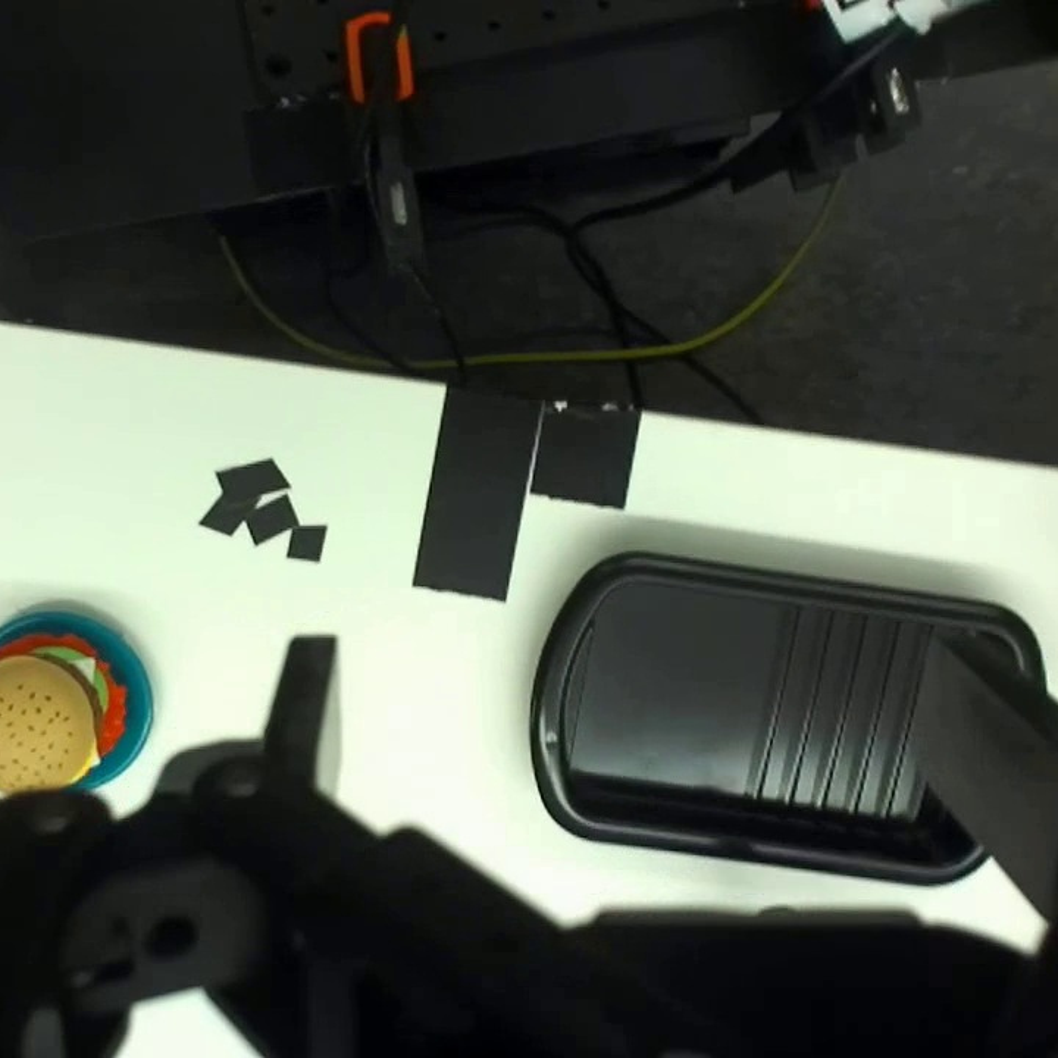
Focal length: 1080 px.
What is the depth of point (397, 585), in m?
0.566
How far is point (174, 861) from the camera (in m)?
0.112
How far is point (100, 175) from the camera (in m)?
0.527
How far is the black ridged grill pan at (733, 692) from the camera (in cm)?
56.4
